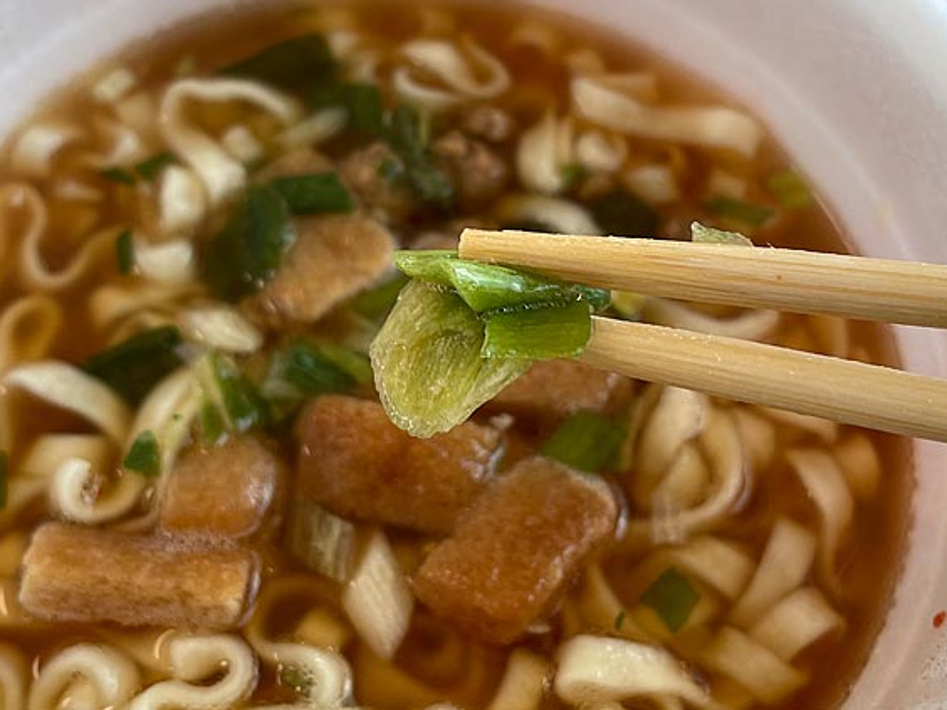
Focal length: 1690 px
> Let me know the length of the deep-fried tofu piece at [133, 579]. (in inches)
1.0
> How much does the chopped green onion at [494, 282] measure along its longest side (inches)?
0.7
> Tell me how far into the scene the chopped green onion at [494, 282] sits, measured from the camera. (in inches)
5.7
> closest to cam between the deep-fried tofu piece at [133, 579] and the wavy noodle at [664, 118]?
deep-fried tofu piece
> camera to the ground meat bit at [470, 165] distance pls
(in inches)
7.9
